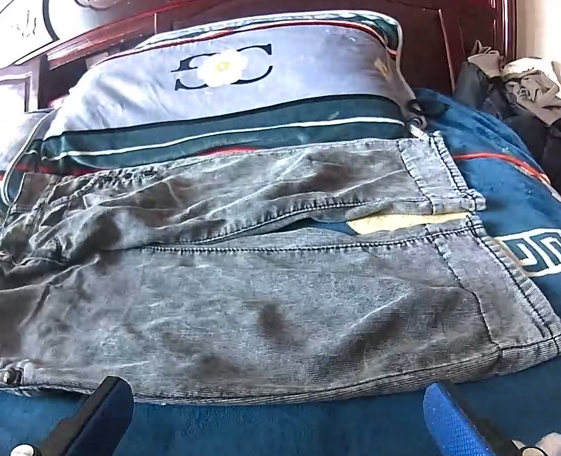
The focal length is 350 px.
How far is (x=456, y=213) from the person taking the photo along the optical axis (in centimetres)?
33.3

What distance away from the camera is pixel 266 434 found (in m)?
0.169

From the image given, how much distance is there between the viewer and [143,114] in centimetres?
53.5

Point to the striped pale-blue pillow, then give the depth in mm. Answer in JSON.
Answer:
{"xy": [232, 76], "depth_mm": 537}

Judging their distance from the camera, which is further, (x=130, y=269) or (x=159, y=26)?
(x=159, y=26)

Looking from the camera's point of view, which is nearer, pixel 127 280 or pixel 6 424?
pixel 6 424

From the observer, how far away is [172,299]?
274 mm

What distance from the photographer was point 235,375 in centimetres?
20.2

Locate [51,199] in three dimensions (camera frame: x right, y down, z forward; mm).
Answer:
(-327, -53, 426)

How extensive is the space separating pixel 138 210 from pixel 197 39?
439mm

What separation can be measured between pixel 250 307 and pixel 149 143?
379mm

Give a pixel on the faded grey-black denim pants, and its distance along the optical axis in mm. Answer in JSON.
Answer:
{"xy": [220, 291], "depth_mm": 275}

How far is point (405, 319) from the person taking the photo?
0.717ft

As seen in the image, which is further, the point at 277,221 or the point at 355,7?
the point at 355,7

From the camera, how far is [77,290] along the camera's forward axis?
291 mm

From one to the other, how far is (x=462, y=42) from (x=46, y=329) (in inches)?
34.79

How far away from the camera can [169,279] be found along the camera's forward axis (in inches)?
11.69

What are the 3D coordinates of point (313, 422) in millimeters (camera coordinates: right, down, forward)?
(19, 108, 173)

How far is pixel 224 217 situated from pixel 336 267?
12.8 centimetres
